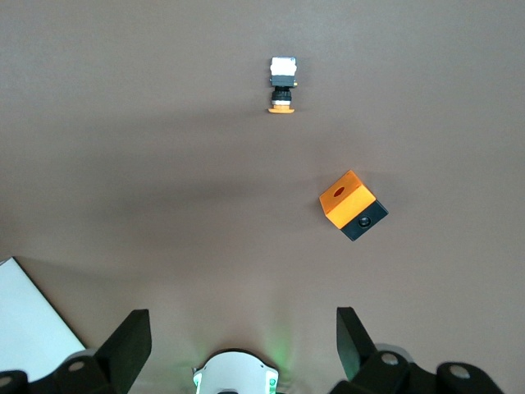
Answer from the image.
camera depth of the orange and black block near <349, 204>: 470 millimeters
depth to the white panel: 580 millimeters
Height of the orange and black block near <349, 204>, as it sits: 76 millimeters
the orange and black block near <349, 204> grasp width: 90 millimeters
